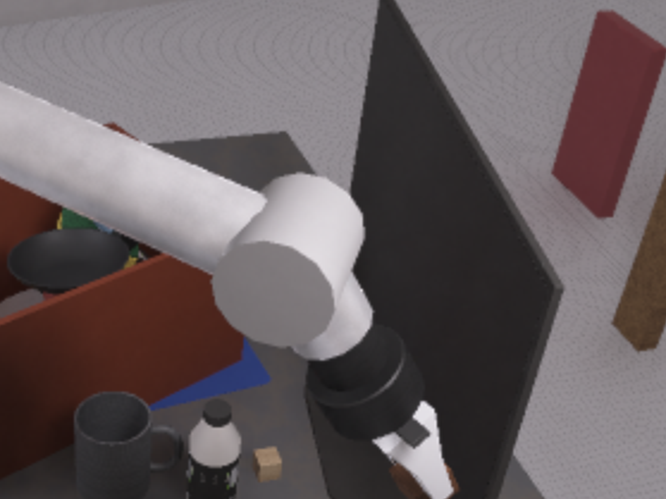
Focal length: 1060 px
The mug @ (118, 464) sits 1.1 metres from the camera.
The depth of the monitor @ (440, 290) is 1.1 metres.
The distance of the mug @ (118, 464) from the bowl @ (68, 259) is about 0.3 metres.
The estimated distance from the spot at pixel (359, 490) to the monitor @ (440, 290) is 0.3 metres.
